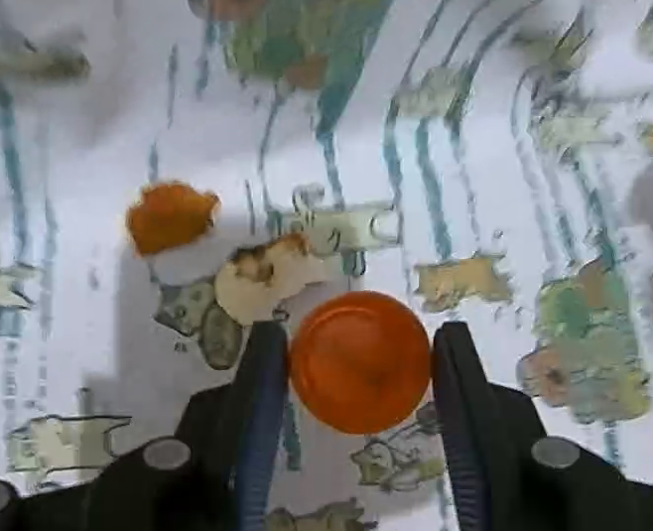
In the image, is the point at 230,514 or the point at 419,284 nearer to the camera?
the point at 230,514

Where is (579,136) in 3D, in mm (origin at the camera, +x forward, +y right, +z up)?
(283, 127, 63)

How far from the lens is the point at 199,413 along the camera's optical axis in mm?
94

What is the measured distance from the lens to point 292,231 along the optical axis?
0.25m

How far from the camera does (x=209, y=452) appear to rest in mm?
83

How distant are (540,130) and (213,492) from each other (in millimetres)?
256

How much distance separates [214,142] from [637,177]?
207mm

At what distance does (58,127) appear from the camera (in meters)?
0.21

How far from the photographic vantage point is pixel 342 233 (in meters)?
0.25

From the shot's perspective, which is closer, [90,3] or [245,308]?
[90,3]

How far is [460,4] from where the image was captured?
200mm

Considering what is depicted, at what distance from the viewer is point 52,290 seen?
230mm

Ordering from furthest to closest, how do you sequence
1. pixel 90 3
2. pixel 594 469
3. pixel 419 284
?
1. pixel 419 284
2. pixel 90 3
3. pixel 594 469

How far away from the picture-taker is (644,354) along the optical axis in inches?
9.69

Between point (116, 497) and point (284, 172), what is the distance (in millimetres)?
201

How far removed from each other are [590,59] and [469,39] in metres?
0.07

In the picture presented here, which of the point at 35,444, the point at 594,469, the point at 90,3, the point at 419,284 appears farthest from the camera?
the point at 419,284

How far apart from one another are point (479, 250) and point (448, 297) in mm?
26

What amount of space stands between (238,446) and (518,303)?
7.52 inches

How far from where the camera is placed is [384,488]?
21.8 centimetres

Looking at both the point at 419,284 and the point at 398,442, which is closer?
the point at 398,442

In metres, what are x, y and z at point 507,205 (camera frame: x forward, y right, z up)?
(0.266, 0.082, 0.026)

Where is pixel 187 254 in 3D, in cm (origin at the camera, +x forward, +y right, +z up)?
(24.2, -5.6, 0.4)
